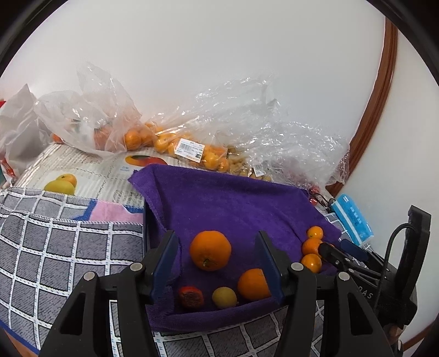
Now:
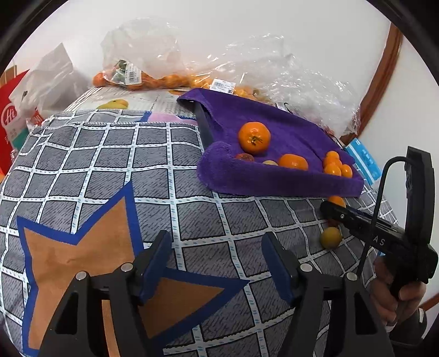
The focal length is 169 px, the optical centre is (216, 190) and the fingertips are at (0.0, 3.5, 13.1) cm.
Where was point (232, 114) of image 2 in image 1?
[193, 198]
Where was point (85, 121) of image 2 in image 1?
[30, 211]
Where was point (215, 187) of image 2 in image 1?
[154, 328]
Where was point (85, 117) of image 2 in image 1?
[32, 203]
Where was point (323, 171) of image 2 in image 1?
[301, 263]
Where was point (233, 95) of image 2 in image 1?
[197, 168]
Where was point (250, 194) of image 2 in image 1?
[196, 330]
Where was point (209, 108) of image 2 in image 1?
[155, 208]
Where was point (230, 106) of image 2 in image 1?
[192, 185]
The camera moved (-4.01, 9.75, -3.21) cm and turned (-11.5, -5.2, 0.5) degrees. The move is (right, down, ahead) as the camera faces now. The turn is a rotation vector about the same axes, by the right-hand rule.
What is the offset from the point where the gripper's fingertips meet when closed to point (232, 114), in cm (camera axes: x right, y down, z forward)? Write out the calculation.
Same point in image 1: (193, 198)
Lens distortion: too large to triangulate
Estimated depth ≈ 28.7 cm
Right of the camera ≈ 2.9 cm
Down from the camera ≈ -14.1 cm
Offset = (right, down, depth) - fingertips = (2.9, -14.1, 28.7) - (0.0, 3.5, 13.1) = (2.9, -17.6, 15.6) cm
Between the fingers? no
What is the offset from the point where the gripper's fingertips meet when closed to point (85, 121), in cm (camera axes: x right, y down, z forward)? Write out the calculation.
Same point in image 1: (30, 211)
Lens distortion: too large to triangulate
Estimated depth ≈ 16.7 cm
Right of the camera ≈ -18.2 cm
Down from the camera ≈ -9.7 cm
Offset = (right, down, depth) - fingertips = (-18.2, -9.7, 16.7) - (0.0, 3.5, 13.1) = (-18.2, -13.2, 3.6) cm
Between the fingers? no
